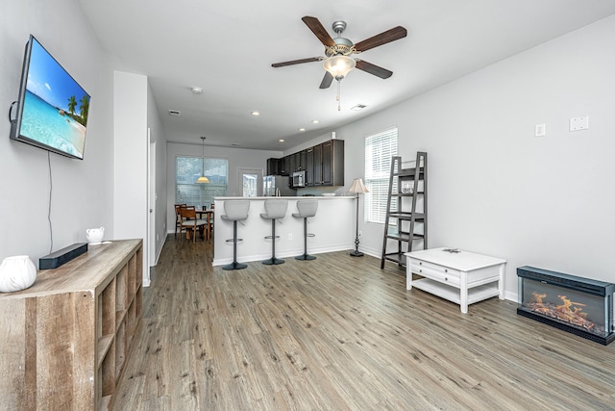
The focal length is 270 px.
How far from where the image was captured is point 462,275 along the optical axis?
105 inches

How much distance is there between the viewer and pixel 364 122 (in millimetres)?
5090

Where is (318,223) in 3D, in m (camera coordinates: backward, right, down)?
(-5.18, 0.21, 0.35)

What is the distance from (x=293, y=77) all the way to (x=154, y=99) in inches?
91.2

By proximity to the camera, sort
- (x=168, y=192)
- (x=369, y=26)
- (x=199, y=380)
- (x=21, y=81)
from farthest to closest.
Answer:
(x=168, y=192)
(x=369, y=26)
(x=199, y=380)
(x=21, y=81)

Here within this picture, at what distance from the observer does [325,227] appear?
524 cm

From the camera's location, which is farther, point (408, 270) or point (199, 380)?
point (408, 270)

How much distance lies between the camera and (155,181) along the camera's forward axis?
431cm

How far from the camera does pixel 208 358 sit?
1875mm

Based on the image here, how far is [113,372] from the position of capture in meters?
1.44

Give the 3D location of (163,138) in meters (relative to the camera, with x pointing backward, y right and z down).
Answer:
(-6.24, -3.37, -1.58)

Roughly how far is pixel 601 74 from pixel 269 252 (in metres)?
4.45

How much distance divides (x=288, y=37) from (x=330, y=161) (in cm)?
343

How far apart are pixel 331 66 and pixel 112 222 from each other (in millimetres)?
2943

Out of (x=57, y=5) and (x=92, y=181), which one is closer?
(x=57, y=5)

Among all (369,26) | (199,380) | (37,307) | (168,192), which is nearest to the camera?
(37,307)

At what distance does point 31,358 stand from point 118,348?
2.55 ft

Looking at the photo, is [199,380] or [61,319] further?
[199,380]

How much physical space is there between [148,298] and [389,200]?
134 inches

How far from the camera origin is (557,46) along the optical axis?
251cm

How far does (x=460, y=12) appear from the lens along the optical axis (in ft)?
7.01

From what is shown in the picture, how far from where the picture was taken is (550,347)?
6.58 ft

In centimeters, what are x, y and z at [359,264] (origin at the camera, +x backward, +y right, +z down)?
(-439, 86, 97)
